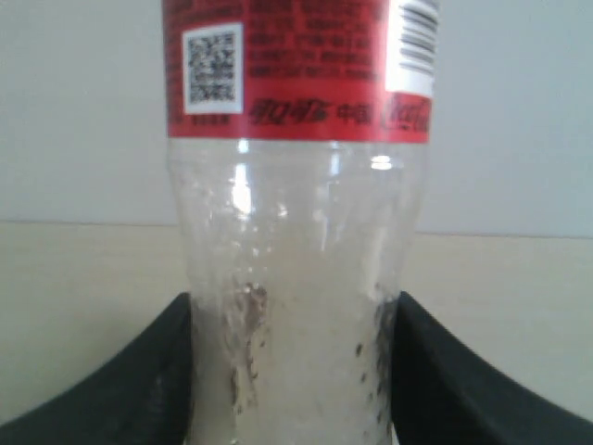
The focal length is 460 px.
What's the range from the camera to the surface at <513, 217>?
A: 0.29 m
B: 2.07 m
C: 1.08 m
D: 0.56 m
D

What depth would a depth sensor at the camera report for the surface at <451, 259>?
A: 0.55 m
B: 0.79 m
A

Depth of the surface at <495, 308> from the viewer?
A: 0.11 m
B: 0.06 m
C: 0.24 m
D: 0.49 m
D

